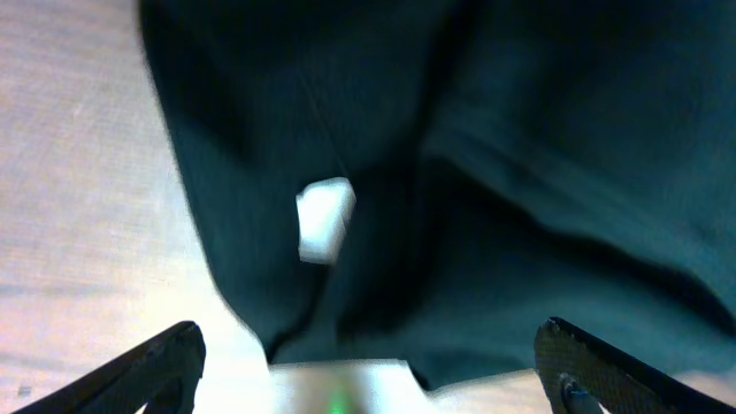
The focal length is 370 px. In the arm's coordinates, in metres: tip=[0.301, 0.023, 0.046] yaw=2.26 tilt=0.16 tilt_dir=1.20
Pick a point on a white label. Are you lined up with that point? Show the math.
White label: pixel (326, 219)
Where the gripper would land: (357, 229)
Offset right in the image ≈ -0.012 m
Offset up in the image ≈ -0.003 m
Image right, in the arm's axes = (cos(yaw), sin(yaw)) = (cos(2.26), sin(2.26)) = (-0.636, 0.772)
Image up, in the arm's axes = (-sin(yaw), cos(yaw)) = (-0.772, -0.636)
Move = offset right × image right + offset up × image up = -0.012 × (-0.636, 0.772) + (-0.003) × (-0.772, -0.636) = (0.010, -0.007) m
Target = tip + move = (0.301, 0.023) + (0.010, -0.007) = (0.311, 0.016) m
Distance to move = √(0.010² + (-0.007)²) = 0.012 m
Lined up (within 0.02 m)? 0.012 < 0.02, so yes
